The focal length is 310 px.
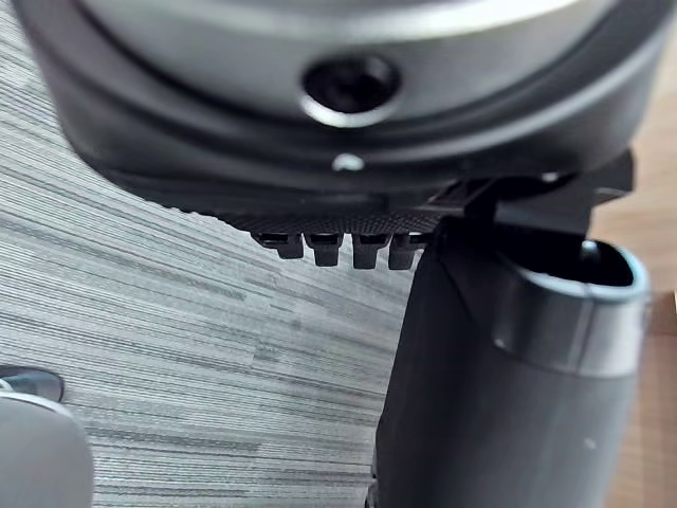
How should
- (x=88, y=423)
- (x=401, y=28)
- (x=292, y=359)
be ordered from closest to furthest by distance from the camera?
(x=401, y=28), (x=88, y=423), (x=292, y=359)

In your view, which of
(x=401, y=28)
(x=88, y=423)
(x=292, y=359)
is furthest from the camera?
(x=292, y=359)

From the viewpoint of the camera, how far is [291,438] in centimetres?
60.3

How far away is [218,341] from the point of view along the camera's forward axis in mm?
541

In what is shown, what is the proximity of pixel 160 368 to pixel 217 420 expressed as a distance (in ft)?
0.426

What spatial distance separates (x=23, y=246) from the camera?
0.415 metres

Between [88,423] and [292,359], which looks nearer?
[88,423]

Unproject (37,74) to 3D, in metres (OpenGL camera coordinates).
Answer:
(-0.447, 0.283, -0.433)

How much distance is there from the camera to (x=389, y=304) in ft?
2.484

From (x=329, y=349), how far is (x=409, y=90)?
0.646 meters

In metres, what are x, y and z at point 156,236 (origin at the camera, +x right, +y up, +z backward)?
(-0.310, 0.057, -0.501)

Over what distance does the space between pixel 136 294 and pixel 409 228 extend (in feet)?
1.723

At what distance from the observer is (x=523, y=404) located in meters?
0.042

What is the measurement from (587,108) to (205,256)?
570mm

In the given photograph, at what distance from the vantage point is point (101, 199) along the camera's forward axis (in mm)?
465

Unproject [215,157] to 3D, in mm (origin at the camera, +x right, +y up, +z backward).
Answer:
(-21, 18, -48)

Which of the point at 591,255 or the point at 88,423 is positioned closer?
the point at 591,255

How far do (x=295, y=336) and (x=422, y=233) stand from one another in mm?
553

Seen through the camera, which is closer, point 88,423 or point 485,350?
point 485,350

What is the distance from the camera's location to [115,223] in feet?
1.551

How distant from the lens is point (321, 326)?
651 mm

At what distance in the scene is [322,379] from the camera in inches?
25.41

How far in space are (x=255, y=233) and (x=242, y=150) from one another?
62mm
